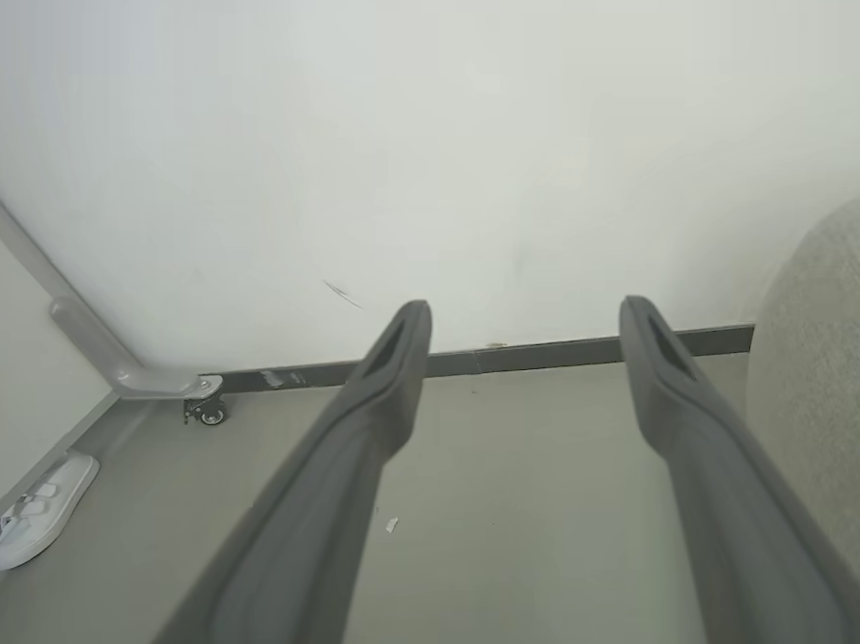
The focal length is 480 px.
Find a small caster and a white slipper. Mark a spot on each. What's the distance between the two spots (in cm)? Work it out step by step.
Small caster: at (211, 412), depth ≈ 76.2 cm
White slipper: at (42, 511), depth ≈ 65.2 cm
Offset in the image plane ≈ 22.4 cm
Depth offset = 76.2 - 65.2 = 11.0 cm
Distance = √(offset in the image plane² + depth offset²) = √(22.4² + 11.0²) = 25.0 cm
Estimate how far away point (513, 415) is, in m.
0.645
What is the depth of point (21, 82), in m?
0.534
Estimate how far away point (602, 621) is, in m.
0.426
